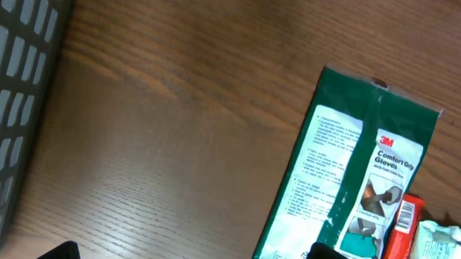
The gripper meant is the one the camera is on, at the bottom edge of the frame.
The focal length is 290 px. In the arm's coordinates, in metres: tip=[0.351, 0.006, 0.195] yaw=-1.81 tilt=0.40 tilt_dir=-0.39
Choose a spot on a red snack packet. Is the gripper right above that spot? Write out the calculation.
Red snack packet: at (402, 234)
Where the gripper would land: (177, 176)
Offset right in the image ≈ 0.241 m
Offset up in the image ≈ -0.060 m
Image right, in the arm's axes = (cos(yaw), sin(yaw)) = (cos(-1.81), sin(-1.81)) = (-0.237, -0.972)
Image up, in the arm's axes = (-sin(yaw), cos(yaw)) = (0.972, -0.237)
Move = offset right · image right + offset up · image up = 0.241 · (-0.237, -0.972) + (-0.060) · (0.972, -0.237) = (-0.115, -0.220) m
Target = tip + move = (0.351, 0.006) + (-0.115, -0.220) = (0.236, -0.214) m
Distance to move = √((-0.115)² + (-0.220)²) = 0.248 m
Lined up (within 0.02 m)? 0.248 ≥ 0.02, so no
